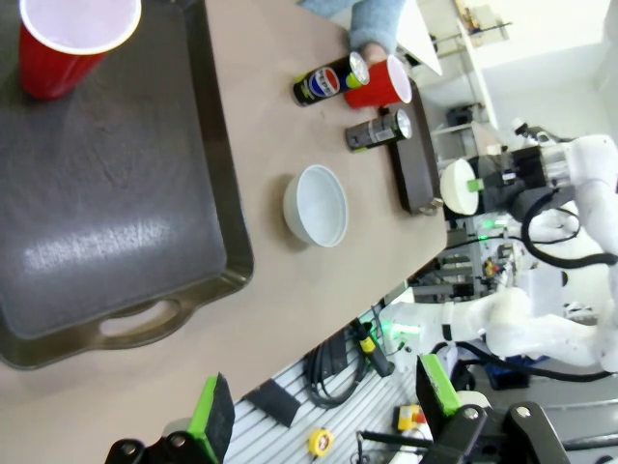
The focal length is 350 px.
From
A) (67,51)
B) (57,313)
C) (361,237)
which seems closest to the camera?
(67,51)

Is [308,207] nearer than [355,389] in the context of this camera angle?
Yes

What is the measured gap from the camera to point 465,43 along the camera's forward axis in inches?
117.00

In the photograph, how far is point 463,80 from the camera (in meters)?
3.390

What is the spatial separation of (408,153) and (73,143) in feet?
2.345

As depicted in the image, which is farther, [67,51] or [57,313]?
[57,313]

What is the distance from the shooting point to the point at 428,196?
859mm

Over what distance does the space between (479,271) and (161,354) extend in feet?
6.967

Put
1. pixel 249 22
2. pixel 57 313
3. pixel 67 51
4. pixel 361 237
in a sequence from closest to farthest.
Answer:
pixel 67 51 → pixel 57 313 → pixel 249 22 → pixel 361 237

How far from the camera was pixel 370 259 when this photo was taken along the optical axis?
657 mm

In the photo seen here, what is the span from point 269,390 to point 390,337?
1.449 feet

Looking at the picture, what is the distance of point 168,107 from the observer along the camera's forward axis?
362 millimetres

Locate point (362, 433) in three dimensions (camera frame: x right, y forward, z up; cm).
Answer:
(13.4, 68.0, -42.5)

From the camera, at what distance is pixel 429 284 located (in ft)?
7.610

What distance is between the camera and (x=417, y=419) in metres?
0.909

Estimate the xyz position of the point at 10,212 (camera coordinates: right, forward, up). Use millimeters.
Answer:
(-243, 220, 23)

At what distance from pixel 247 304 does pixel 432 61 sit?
138.0 cm

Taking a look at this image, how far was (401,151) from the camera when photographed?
773 mm

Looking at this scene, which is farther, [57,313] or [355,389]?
[355,389]

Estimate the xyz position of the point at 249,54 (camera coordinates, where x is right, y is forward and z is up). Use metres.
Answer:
(-0.077, 0.469, 0.275)

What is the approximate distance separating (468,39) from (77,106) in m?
3.863

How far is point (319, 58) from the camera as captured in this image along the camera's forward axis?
0.601m

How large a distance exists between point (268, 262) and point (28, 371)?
0.320m
